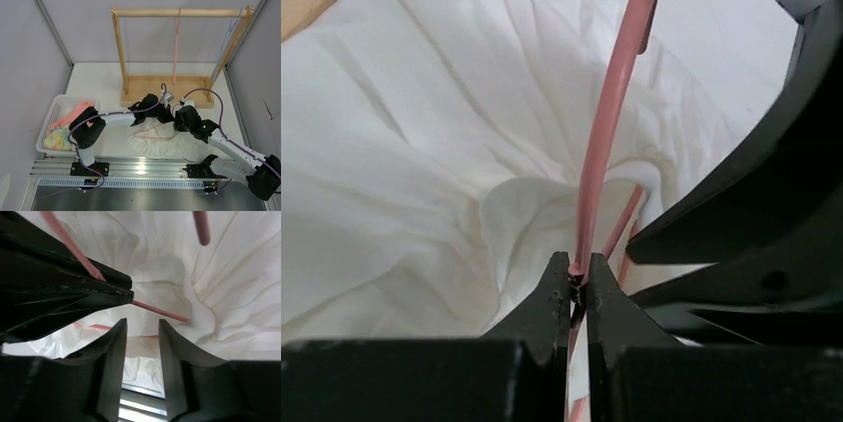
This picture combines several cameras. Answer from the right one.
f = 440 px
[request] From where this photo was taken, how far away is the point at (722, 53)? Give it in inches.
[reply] Around 15.0 in.
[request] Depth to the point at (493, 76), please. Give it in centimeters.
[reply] That's 26.8 cm.
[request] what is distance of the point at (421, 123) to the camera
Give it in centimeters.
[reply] Depth: 24.1 cm.
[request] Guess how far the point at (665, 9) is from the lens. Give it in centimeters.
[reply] Roughly 35.9 cm from the viewpoint.
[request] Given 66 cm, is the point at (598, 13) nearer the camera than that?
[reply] Yes
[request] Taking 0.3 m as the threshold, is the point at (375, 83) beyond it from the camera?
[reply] No
